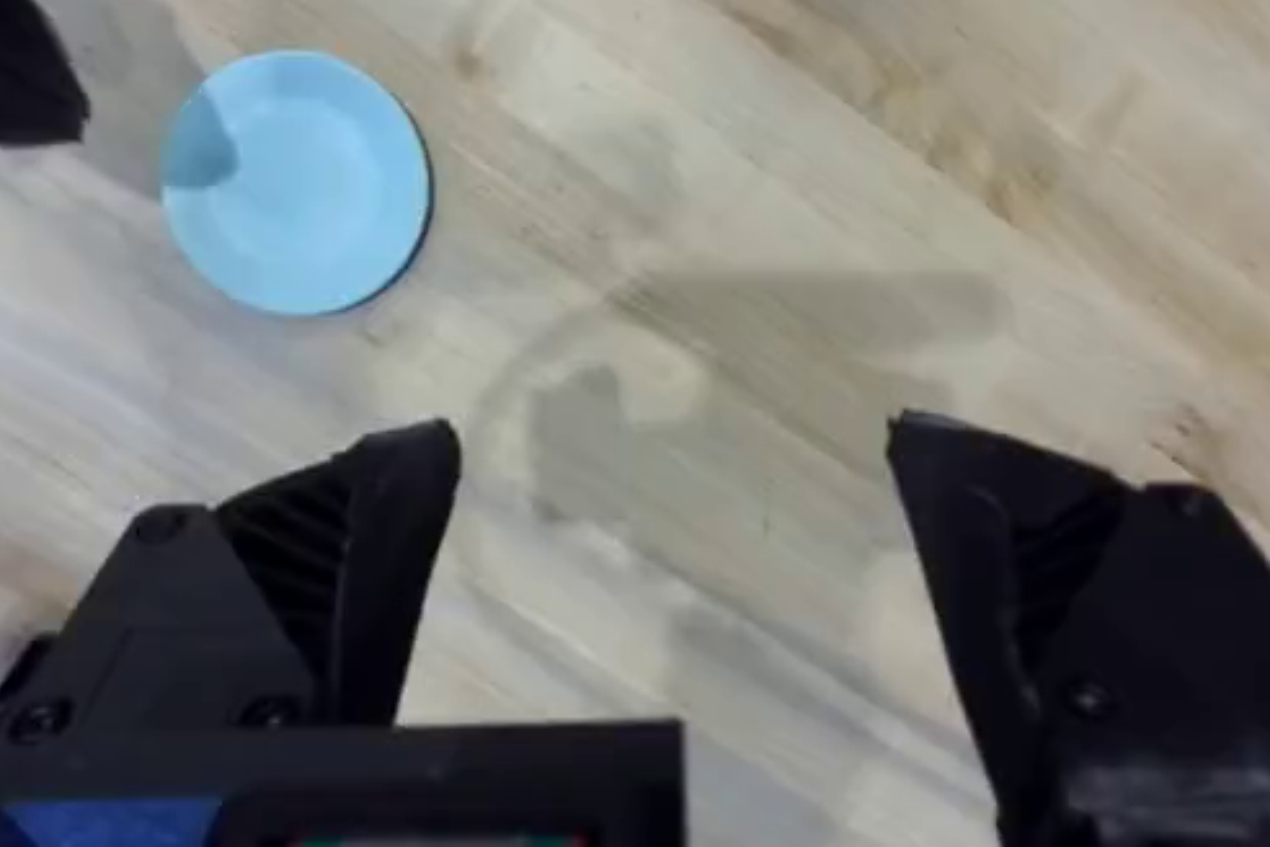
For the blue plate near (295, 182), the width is 11.8 cm.
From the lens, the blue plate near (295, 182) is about 41.8 cm away.
